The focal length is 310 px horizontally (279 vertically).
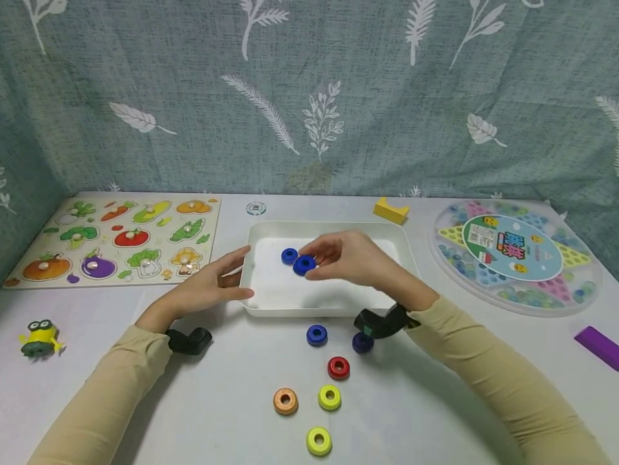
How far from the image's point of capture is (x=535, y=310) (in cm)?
47.7

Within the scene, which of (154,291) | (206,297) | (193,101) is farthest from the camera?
(193,101)

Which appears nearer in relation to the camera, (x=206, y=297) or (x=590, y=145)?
(x=206, y=297)

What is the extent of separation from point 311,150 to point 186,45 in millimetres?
266

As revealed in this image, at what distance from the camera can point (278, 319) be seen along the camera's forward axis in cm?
45.9

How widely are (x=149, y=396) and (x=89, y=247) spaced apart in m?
0.301

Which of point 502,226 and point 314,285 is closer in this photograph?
point 314,285

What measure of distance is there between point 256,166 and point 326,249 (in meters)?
0.304

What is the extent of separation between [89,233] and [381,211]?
0.532 meters

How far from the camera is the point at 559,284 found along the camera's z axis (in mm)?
506

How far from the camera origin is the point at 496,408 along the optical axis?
0.975ft

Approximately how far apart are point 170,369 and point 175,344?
0.175ft

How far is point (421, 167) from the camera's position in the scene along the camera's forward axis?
0.632 meters

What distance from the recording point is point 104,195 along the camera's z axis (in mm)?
620

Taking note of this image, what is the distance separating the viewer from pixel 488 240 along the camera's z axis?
1.854ft

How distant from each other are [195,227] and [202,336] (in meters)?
0.240

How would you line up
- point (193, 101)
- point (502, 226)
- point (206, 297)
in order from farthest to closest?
point (502, 226)
point (193, 101)
point (206, 297)

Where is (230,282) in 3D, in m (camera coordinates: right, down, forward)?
(-0.119, 0.083, 0.468)

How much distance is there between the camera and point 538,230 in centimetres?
59.2

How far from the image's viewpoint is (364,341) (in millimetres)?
424

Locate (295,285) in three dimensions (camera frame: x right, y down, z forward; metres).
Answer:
(-0.023, 0.093, 0.497)

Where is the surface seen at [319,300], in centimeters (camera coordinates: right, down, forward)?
(1.6, 11.4, 47.6)

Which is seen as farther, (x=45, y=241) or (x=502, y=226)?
(x=502, y=226)
